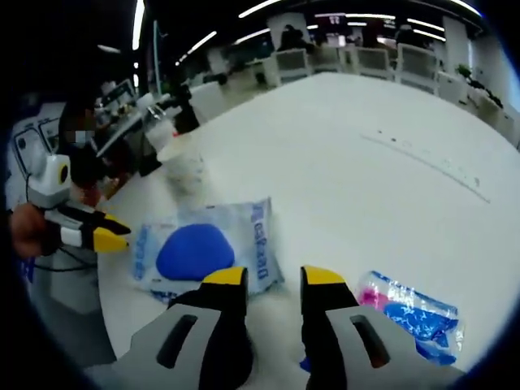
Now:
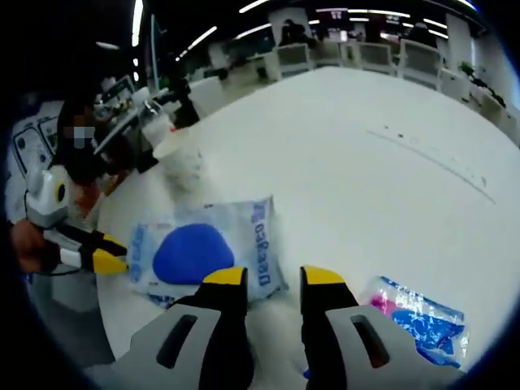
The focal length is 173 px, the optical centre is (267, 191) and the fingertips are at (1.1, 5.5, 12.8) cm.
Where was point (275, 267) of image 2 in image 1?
[272, 261]
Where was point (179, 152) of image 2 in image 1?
[183, 156]
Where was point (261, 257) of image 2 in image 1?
[259, 253]
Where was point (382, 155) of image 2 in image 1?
[375, 159]
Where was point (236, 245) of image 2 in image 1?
[237, 243]
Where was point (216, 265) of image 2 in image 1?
[216, 263]
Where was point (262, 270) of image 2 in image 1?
[261, 264]
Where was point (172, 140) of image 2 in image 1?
[175, 145]
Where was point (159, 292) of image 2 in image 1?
[162, 289]
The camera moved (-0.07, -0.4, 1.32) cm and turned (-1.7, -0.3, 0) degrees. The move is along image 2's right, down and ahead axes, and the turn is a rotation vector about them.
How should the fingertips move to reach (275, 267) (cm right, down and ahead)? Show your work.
Match in image 1: (272, 261)
Lens distortion: small
Without the rotation = (272, 261) rotated by (1.7, 0.3, 0) degrees = (273, 255)
Shift in y = 255 − 267 = -12 px
Pixels from centre = 255 − 191 = 64 px
Depth = (focal length × move down − pixels from centre × move ahead) ÷ shift = (173 × (-0.4) − 64 × 1.32) ÷ (-12) = (-69.2 − 84.48) ÷ (-12) = -153.68 ÷ (-12) = 12.8 cm
Right of the camera ≈ 0.6 cm
Down from the camera ≈ 6.1 cm
Offset = (right, down, depth) − fingertips = (0.6, 6.1, 12.8) − (1.1, 5.5, 12.8) = (-0.5, 0.6, 0.0) cm
Between the fingers? yes
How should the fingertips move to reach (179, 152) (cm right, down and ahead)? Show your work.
Match in image 1: (183, 156)
Lens distortion: too large to triangulate
Estimated depth ≈ 20.0 cm
Right of the camera ≈ -11.3 cm
Down from the camera ≈ -5.1 cm
Offset = (right, down, depth) − fingertips = (-11.3, -5.1, 20.0) − (1.1, 5.5, 12.8) = (-12.4, -10.6, 7.2) cm
Between the fingers? no
